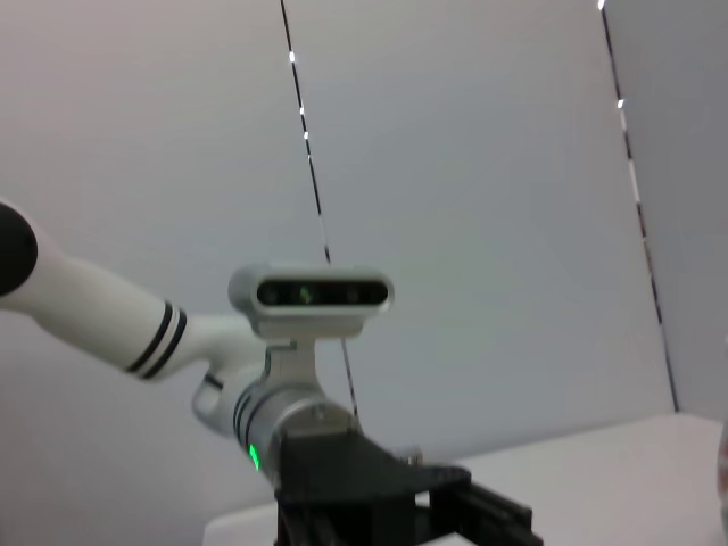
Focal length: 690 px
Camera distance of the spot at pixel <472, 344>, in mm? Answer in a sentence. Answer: The spot at pixel <472, 344> is at a depth of 861 millimeters.
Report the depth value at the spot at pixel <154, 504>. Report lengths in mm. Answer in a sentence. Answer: In camera coordinates, the spot at pixel <154, 504> has a depth of 791 millimeters.
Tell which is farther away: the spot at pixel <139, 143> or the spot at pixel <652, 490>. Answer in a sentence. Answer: Between the spot at pixel <139, 143> and the spot at pixel <652, 490>, the more distant from the lens is the spot at pixel <139, 143>.
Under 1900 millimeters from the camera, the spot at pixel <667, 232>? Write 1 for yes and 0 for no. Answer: 1
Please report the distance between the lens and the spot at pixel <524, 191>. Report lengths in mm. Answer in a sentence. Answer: The camera sees the spot at pixel <524, 191> at a depth of 871 millimeters.
